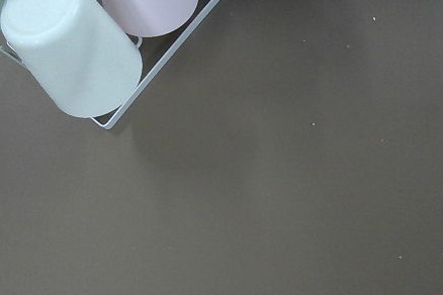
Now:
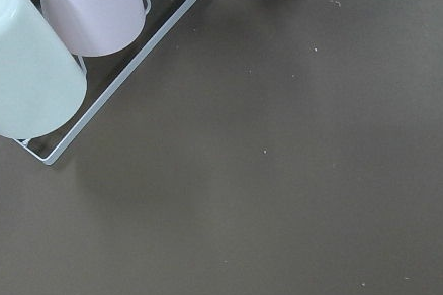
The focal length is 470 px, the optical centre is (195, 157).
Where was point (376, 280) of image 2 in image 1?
[412, 254]
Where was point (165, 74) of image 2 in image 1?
[218, 42]
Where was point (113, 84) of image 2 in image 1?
[168, 53]
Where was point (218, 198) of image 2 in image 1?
[265, 168]
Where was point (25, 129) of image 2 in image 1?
[86, 110]
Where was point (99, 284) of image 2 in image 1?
[152, 241]
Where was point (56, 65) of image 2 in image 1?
[114, 54]
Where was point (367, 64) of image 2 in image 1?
[428, 35]
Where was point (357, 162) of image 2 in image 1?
[406, 138]
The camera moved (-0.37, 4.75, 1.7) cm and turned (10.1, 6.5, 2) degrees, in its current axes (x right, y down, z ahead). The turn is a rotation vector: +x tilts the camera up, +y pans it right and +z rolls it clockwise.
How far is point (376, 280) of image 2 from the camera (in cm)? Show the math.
Match in image 1: (412, 254)
Lens distortion: small
Without the rotation = (412, 254) rotated by (-10.1, -6.5, -2) degrees = (364, 331)
Parallax in y = 331 - 280 = 51 px
Pixels from centre = 331 - 157 = 174 px
Depth = (focal length × move down - pixels from centre × move ahead) / parallax = (470 × 4.75 - 174 × 1.7) / 51 = (2232.5 - 295.8) / 51 = 1936.7 / 51 = 38.0 cm
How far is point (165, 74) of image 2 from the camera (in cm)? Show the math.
Match in image 1: (218, 42)
Lens distortion: small
Without the rotation = (218, 42) rotated by (-10.1, -6.5, -2) degrees = (162, 127)
Parallax in y = 127 - 74 = 53 px
Pixels from centre = 127 - 157 = -30 px
Depth = (focal length × move down - pixels from centre × move ahead) / parallax = (470 × 4.75 - (-30) × 1.7) / 53 = (2232.5 - (-51)) / 53 = 2283.5 / 53 = 43.1 cm
